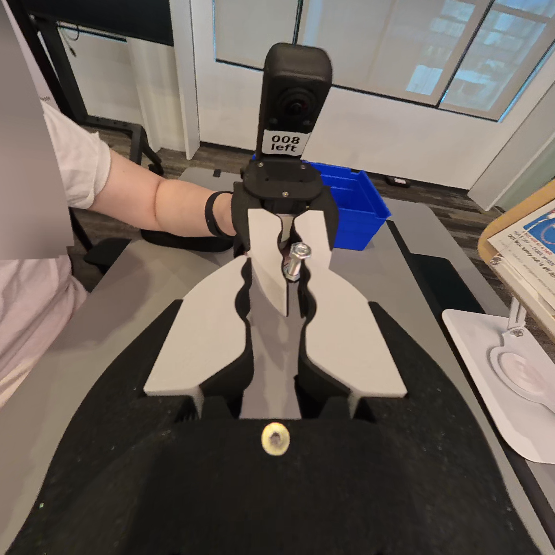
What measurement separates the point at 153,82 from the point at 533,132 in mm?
3656

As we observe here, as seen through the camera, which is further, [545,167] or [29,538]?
[545,167]

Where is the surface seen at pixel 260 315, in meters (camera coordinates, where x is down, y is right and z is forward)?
(0.061, -0.027, 0.372)

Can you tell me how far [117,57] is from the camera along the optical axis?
2.052 m

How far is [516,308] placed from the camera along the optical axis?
0.361 metres

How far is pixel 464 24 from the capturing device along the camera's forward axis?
1.967 meters

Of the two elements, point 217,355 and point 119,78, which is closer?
point 217,355

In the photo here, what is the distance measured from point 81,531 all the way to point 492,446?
0.427 meters

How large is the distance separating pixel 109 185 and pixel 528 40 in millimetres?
3540

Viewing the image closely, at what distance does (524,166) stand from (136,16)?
11.160 feet

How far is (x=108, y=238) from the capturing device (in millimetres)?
589

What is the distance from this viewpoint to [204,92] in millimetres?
2294

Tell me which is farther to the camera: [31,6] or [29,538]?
[31,6]

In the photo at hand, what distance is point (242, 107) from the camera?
237.6 centimetres

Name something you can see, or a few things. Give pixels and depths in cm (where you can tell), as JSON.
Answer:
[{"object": "blue bin", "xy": [358, 216], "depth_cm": 45.0}, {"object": "bolt", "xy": [297, 258]}]

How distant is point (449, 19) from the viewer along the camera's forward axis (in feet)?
6.393

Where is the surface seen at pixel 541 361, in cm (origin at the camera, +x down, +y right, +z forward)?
(13.8, 43.3, 38.2)

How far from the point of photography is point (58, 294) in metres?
0.343
